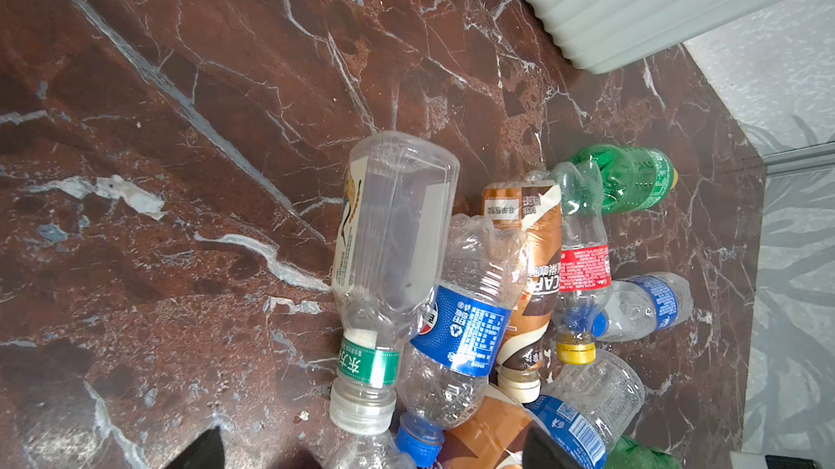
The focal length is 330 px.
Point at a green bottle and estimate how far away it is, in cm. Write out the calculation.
Position in the image: (639, 177)
Edges: (622, 147), (630, 210)
Size in pixels = sqrt((630 - 622)^2 + (210 - 147)^2) = 64 px
True size ≈ 5.6 cm
Distance from the camera = focal length * true size / size in pixels = 330 * 5.6 / 64 = 28.9 cm
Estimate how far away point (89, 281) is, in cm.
16.8
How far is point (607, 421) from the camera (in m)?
0.270
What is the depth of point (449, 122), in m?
0.278
